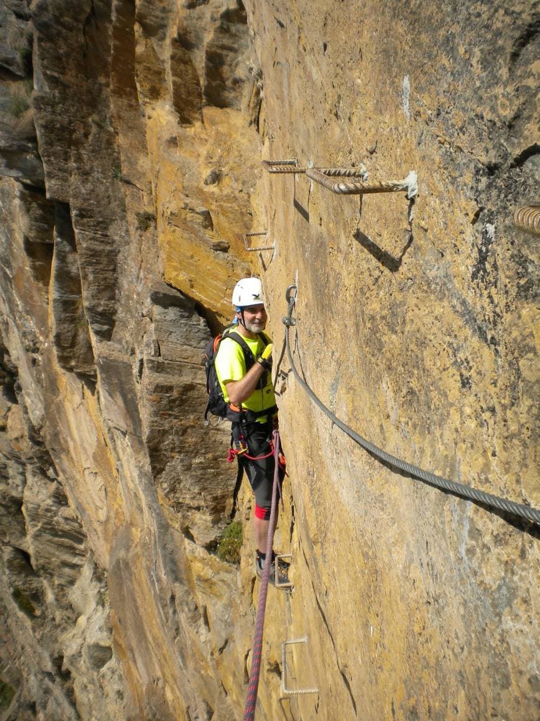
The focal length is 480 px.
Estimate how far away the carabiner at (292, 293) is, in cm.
321.9
